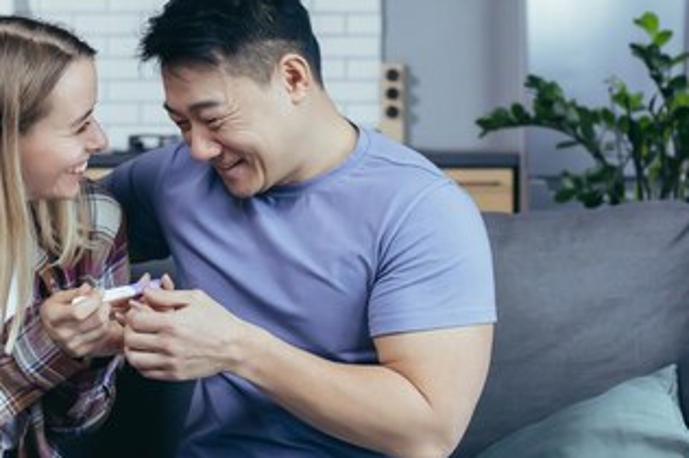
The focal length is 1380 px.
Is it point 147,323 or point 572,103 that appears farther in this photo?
point 572,103

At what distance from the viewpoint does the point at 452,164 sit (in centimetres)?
433

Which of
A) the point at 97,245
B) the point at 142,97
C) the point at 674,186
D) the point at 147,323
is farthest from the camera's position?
the point at 142,97

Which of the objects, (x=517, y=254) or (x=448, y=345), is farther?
(x=517, y=254)

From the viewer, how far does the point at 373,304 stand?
1.73 meters

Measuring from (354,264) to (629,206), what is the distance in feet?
2.07

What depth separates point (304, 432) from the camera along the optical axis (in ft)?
5.81

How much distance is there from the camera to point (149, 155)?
1.98 m

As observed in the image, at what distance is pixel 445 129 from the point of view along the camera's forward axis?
5103 millimetres

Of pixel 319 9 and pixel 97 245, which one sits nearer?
pixel 97 245

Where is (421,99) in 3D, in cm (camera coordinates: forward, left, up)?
(508, -28, 48)

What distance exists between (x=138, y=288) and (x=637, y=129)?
72.0 inches

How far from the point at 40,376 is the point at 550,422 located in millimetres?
717

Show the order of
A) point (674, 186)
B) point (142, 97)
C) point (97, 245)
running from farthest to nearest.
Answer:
1. point (142, 97)
2. point (674, 186)
3. point (97, 245)

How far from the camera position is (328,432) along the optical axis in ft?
5.52

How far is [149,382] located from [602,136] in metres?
2.78

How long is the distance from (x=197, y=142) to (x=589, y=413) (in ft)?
2.10

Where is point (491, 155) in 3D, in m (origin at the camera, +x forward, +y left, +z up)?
(4.40, -0.46, 0.23)

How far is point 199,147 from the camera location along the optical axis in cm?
175

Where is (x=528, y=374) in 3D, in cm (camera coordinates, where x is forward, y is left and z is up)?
(207, -27, -21)

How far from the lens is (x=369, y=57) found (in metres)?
4.99

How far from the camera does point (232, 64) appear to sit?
68.5 inches

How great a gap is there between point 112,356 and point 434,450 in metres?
0.44
